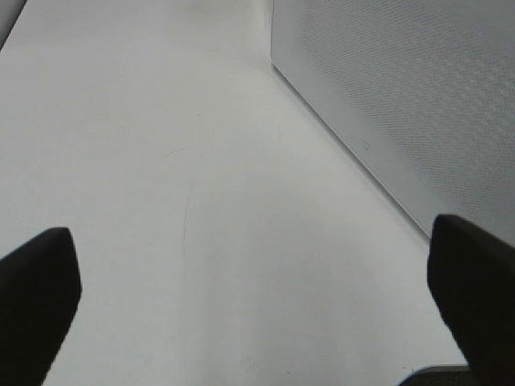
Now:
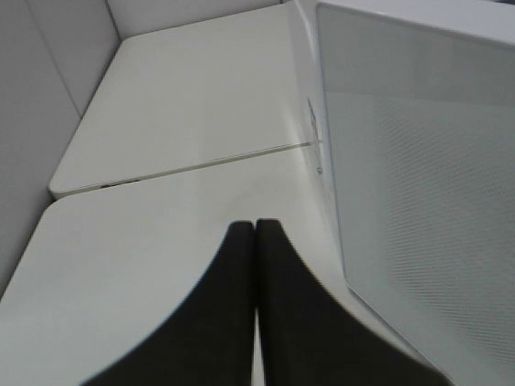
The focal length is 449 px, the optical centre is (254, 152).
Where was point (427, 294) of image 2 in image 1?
[316, 56]
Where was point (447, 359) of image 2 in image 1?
[320, 102]
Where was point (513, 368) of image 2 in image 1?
[349, 95]
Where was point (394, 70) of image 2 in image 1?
out of view
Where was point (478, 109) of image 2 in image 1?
out of view
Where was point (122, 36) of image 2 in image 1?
out of view
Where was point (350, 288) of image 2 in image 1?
[273, 65]
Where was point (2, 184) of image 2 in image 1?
out of view
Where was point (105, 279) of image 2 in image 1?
[93, 37]
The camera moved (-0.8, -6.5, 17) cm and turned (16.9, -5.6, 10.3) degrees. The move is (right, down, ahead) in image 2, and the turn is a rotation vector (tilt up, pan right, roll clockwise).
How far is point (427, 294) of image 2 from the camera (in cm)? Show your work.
Same point in image 1: (316, 56)
Lens distortion: small
Without the rotation = (316, 56) rotated by (-16.9, 5.6, -10.3) degrees = (353, 175)
Parallax in y = 175 − 294 = -119 px
Pixels from centre = 175 − 152 = 23 px
Depth = (focal length × move down − pixels from centre × move ahead) ÷ parallax = (449 × (-6.5) − 23 × 17) ÷ (-119) = (-2918.5 − 391) ÷ (-119) = -3309.5 ÷ (-119) = 27.8 cm
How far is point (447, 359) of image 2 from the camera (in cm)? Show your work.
Same point in image 1: (320, 102)
Lens distortion: small
Without the rotation = (320, 102) rotated by (-16.9, 5.6, -10.3) degrees = (368, 220)
Parallax in y = 220 − 359 = -139 px
Pixels from centre = 220 − 152 = 68 px
Depth = (focal length × move down − pixels from centre × move ahead) ÷ parallax = (449 × (-6.5) − 68 × 17) ÷ (-139) = (-2918.5 − 1156) ÷ (-139) = -4074.5 ÷ (-139) = 29.3 cm
